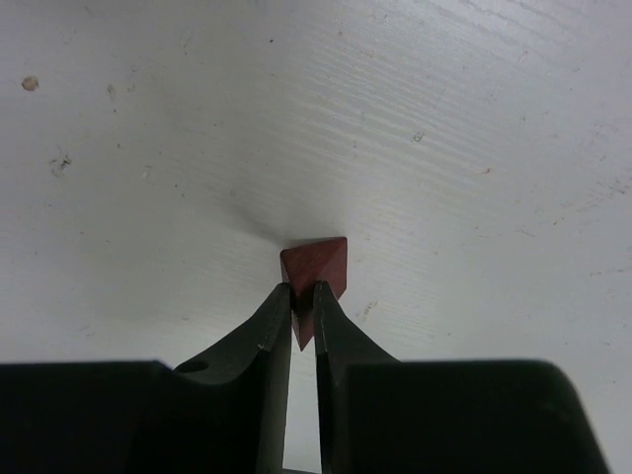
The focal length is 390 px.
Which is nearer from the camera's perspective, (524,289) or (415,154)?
(415,154)

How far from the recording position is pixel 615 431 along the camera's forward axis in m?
0.279

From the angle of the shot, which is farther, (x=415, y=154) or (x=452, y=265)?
(x=452, y=265)

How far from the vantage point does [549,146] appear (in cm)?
14.5

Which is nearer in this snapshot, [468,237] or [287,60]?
[287,60]

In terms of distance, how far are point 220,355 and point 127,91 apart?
0.305 ft

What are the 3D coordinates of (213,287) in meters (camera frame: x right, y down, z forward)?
(-0.046, 0.021, 0.174)

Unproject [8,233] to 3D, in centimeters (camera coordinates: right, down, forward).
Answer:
(-12.1, -0.2, 15.0)

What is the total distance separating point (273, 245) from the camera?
162 mm

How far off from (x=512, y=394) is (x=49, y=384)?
0.039 metres

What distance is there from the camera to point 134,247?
158 mm

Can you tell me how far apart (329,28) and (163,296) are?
0.129 metres

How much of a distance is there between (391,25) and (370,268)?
95 millimetres

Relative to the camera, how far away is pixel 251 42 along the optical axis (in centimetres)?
11.8

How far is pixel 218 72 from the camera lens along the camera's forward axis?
122mm

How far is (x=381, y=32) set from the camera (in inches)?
4.68

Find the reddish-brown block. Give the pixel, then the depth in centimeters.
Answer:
(318, 265), 15.1 centimeters

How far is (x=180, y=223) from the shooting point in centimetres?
15.3
